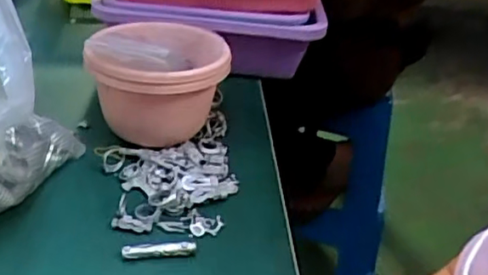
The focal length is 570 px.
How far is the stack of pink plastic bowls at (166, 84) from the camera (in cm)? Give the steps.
Endpoints: (84, 65), (231, 65)
True span ≈ 15.2 cm
Span in pixels = 231 - 84 = 147 px
Distance from the camera = focal length * true span / span in pixels = 570 * 15.2 / 147 = 58.9 cm
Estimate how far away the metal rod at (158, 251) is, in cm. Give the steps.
Endpoints: (120, 253), (196, 248)
True span ≈ 6.2 cm
Span in pixels = sqrt((196 - 120)^2 + (253 - 248)^2) = 76 px
Distance from the camera = focal length * true span / span in pixels = 570 * 6.2 / 76 = 46.5 cm
